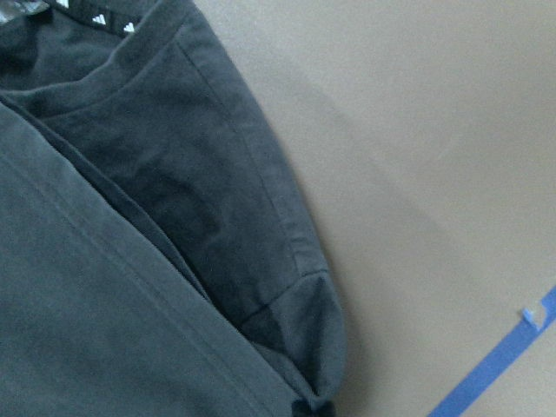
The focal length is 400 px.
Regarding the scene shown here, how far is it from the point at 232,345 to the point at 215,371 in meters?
0.013

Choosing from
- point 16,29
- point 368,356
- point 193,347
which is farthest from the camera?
point 16,29

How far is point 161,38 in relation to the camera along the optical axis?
0.201 m

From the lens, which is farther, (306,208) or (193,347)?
(306,208)

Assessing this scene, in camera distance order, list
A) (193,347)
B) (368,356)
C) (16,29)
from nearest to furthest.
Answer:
(193,347), (368,356), (16,29)

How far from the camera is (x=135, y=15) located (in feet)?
0.677

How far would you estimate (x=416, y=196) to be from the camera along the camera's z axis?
18.7 centimetres

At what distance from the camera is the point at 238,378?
0.534 ft

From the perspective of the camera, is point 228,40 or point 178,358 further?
point 228,40

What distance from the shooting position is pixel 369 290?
0.189 metres

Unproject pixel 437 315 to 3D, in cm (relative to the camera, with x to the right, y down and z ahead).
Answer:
(7.3, 5.0, 18.5)

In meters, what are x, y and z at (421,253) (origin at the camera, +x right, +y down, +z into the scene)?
(0.066, 0.021, 0.186)

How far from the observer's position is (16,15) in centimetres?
21.7

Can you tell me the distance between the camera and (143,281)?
17.7 centimetres

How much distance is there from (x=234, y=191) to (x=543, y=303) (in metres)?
0.149

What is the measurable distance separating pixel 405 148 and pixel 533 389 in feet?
0.401

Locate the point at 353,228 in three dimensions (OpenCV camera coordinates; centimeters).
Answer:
(3.5, 1.0, 19.1)

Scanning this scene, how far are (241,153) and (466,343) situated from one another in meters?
0.136

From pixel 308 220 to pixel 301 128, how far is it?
0.046m

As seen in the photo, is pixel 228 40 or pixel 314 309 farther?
pixel 228 40

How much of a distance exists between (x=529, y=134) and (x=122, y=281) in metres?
0.195

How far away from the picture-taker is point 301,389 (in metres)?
0.158

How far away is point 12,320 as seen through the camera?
18.4cm
